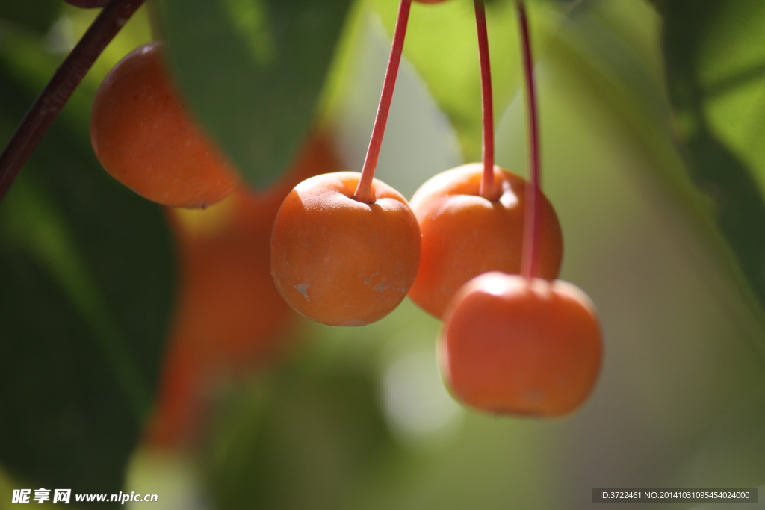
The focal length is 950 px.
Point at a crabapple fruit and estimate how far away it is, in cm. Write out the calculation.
Pixel: (155, 135)
Edges: (110, 71), (205, 205)
Span in the image = sqrt((205 - 110)^2 + (205 - 71)^2) = 164 px
Actual span ≈ 1.3 cm
Distance from the camera = focal length * actual span / span in the image = 950 * 1.3 / 164 = 7.5 cm
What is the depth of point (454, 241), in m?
0.077
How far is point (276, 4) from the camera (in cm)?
6.4
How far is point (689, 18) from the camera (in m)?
0.077
